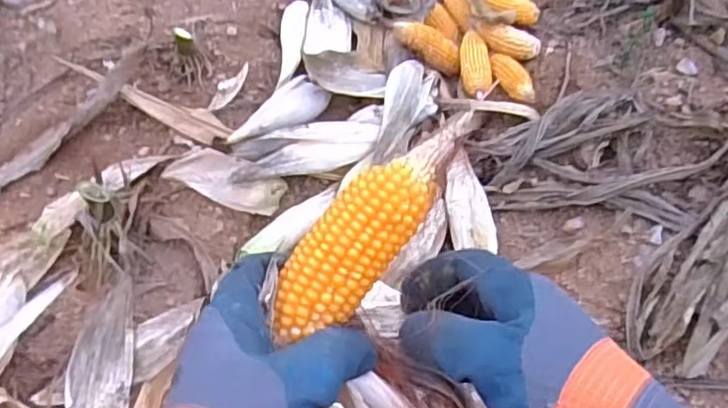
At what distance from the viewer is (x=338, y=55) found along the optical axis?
102.5 centimetres

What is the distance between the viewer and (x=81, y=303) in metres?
0.787

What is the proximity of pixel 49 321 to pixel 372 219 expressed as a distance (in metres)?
0.614

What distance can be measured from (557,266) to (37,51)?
2.958 ft

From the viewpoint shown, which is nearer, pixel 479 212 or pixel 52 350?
pixel 52 350

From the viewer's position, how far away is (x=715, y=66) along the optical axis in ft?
3.175

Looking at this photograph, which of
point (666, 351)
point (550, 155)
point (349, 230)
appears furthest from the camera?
point (550, 155)

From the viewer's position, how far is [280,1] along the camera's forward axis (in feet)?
3.666

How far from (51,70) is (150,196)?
14.41 inches

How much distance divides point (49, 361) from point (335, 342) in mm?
563

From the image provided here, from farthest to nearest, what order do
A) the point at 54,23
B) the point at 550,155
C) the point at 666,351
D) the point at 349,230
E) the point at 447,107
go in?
the point at 54,23 > the point at 447,107 > the point at 550,155 > the point at 666,351 > the point at 349,230

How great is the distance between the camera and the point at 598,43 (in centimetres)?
106.4

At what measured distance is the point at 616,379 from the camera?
0.266 m

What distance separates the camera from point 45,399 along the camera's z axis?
694mm

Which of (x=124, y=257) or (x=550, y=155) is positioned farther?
(x=550, y=155)

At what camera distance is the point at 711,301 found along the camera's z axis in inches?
28.14

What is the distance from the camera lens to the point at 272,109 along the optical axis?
3.144 feet

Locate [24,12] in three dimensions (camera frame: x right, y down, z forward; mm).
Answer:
(-611, -346, 1195)

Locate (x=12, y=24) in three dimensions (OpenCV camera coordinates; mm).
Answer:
(-622, -318, 1176)

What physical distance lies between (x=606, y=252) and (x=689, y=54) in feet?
1.261

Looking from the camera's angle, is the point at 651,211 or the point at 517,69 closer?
the point at 651,211

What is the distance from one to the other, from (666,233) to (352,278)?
0.633 meters

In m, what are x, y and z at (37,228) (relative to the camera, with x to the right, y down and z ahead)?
(-0.387, 0.029, 0.792)
